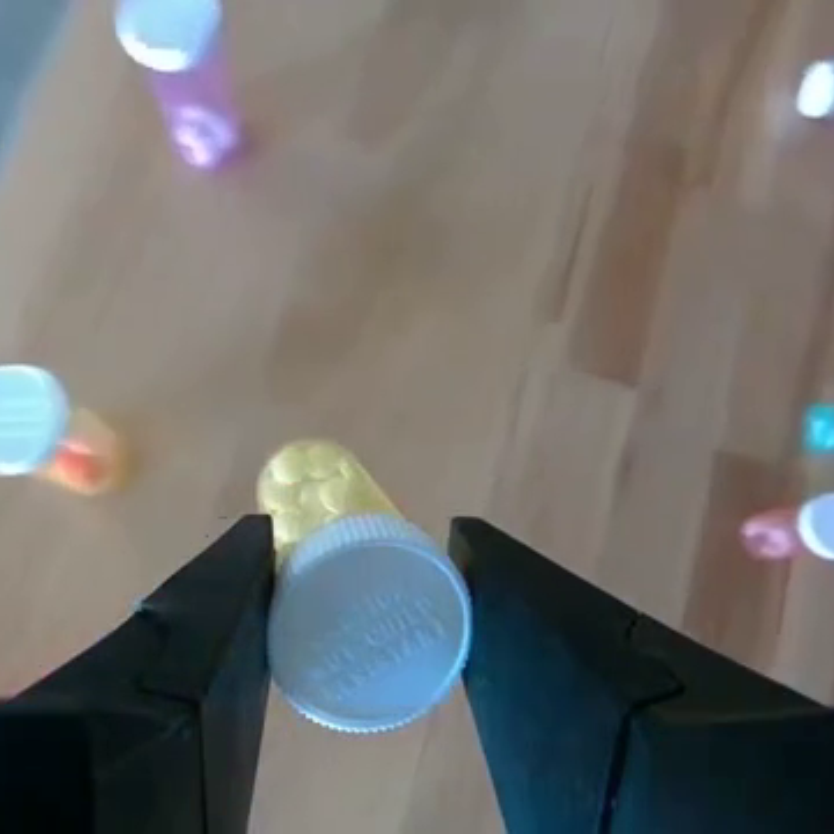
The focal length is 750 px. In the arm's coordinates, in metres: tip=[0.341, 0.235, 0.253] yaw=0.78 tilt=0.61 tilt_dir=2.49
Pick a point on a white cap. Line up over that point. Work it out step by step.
White cap: pixel (371, 612)
Spot straight below the gripper: (375, 554)
Offset right in the image: about -0.001 m
Offset up in the image: about -0.009 m
Image right, in the arm's axes = (cos(yaw), sin(yaw)) = (cos(0.78), sin(0.78)) = (0.711, 0.703)
Image up, in the arm's axes = (-sin(yaw), cos(yaw)) = (-0.703, 0.711)
Move = offset right * image right + offset up * image up = -0.001 * (0.711, 0.703) + (-0.009) * (-0.703, 0.711) = (0.006, -0.007) m
Goal = tip + move = (0.341, 0.235) + (0.006, -0.007) = (0.347, 0.228) m
Distance to move = sqrt(0.006^2 + (-0.007)^2) = 0.009 m
Lined up to begin with (within 0.02 m)? 0.009 < 0.02, so yes
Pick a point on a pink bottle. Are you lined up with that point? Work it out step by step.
Pink bottle: pixel (191, 35)
Spot straight below the gripper: (375, 554)
Offset right in the image: about -0.047 m
Offset up in the image: about 0.145 m
Image right, in the arm's axes = (cos(yaw), sin(yaw)) = (cos(0.78), sin(0.78)) = (0.711, 0.703)
Image up, in the arm's axes = (-sin(yaw), cos(yaw)) = (-0.703, 0.711)
Move = offset right * image right + offset up * image up = -0.047 * (0.711, 0.703) + 0.145 * (-0.703, 0.711) = (-0.135, 0.070) m
Goal = tip + move = (0.341, 0.235) + (-0.135, 0.070) = (0.206, 0.305) m
Distance to move = sqrt((-0.135)^2 + 0.070^2) = 0.152 m
Lined up (within 0.02 m)? 0.152 >= 0.02, so no
